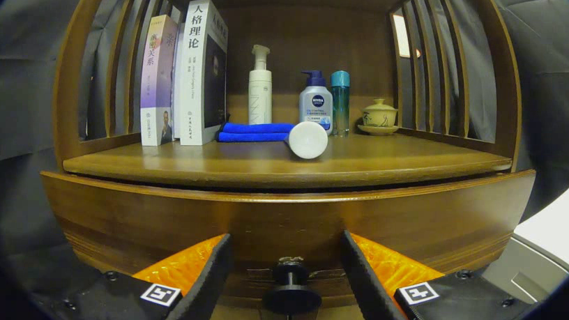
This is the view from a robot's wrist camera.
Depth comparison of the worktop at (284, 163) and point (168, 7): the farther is point (168, 7).
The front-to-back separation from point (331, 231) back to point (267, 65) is 322 millimeters.
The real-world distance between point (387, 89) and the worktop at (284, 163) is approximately 426 millimeters.
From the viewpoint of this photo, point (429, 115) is 356 millimeters away.
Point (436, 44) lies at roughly 289 millimeters from the camera.
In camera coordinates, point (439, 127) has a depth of 339 millimeters.
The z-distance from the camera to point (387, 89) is 485 millimeters.
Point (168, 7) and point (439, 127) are 621 millimeters apart.
